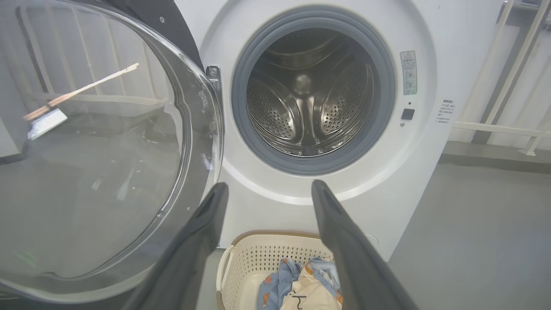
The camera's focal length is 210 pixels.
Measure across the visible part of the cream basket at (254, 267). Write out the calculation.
True size ≈ 25.0 cm
Edges: (216, 291), (310, 233)
Size in the image = √((310 − 216)² + (291 − 233)²) = 110 px
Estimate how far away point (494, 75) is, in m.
1.105
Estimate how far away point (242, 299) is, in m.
0.504
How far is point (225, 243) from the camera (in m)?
0.594
